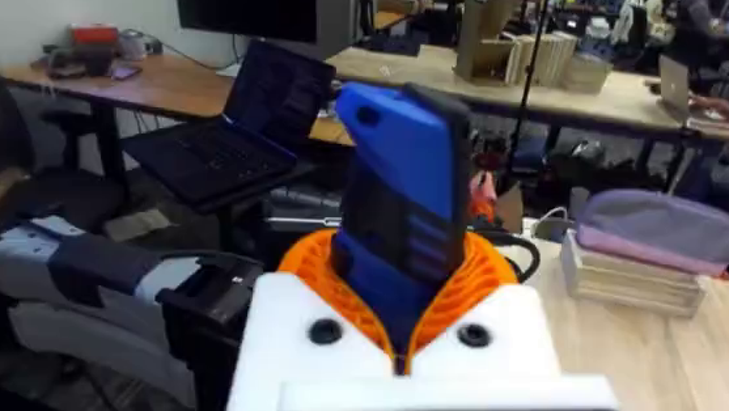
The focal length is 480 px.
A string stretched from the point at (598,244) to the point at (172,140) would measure 31.7 inches.
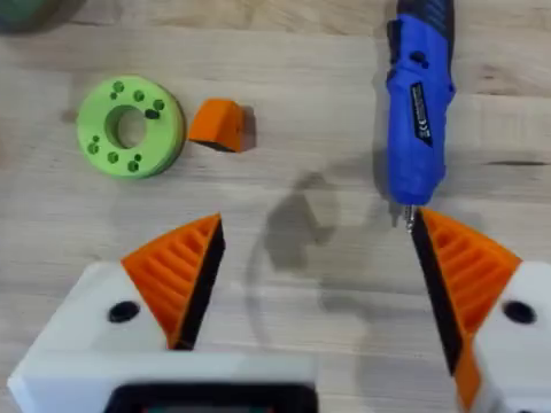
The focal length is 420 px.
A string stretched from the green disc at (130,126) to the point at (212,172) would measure 3.3 inches.
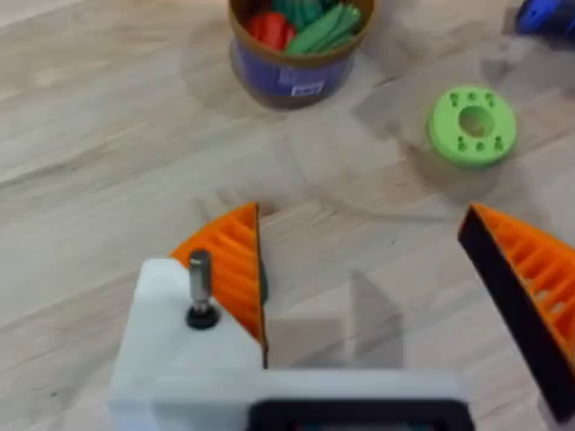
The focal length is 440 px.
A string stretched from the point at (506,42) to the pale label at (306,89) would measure 11.9 inches.
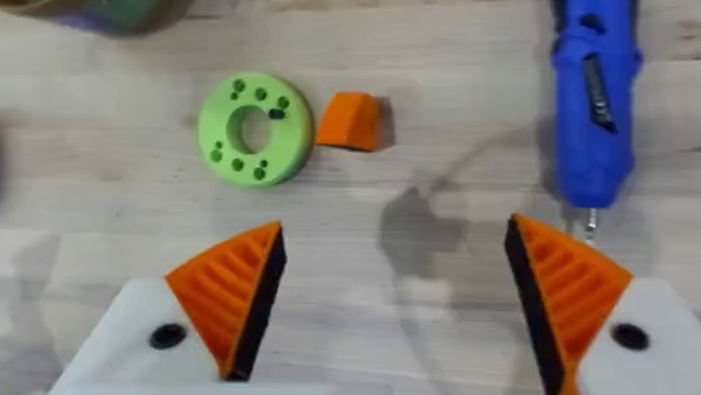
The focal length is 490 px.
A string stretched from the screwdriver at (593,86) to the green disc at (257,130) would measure 9.7 inches.
